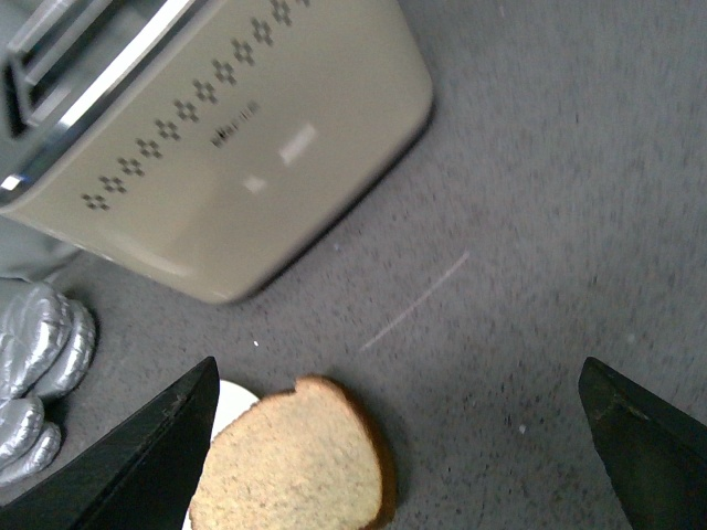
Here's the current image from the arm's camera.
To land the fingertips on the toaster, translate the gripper 95 mm left, 16 mm up and 151 mm forward.
